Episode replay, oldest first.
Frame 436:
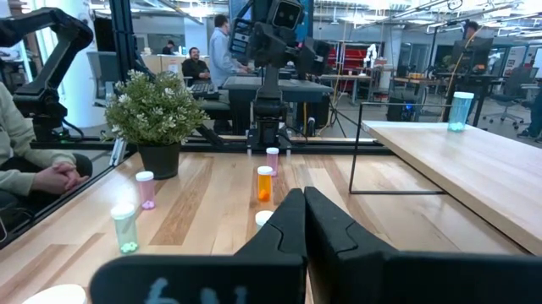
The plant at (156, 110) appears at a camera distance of 52.0 centimeters.
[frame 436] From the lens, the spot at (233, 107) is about 122.7 centimeters away.
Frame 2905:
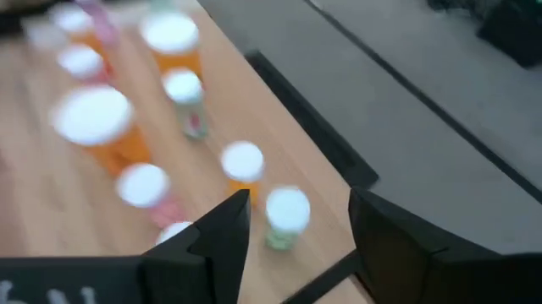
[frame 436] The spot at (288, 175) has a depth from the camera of 65.2 centimeters.
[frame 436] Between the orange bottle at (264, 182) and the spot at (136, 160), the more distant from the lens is the spot at (136, 160).
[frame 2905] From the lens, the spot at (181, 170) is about 22.3 centimeters away.
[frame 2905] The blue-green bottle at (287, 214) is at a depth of 17.0 centimeters.
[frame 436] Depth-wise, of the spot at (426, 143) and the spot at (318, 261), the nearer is the spot at (318, 261).
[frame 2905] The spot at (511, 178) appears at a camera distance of 136.2 centimeters.
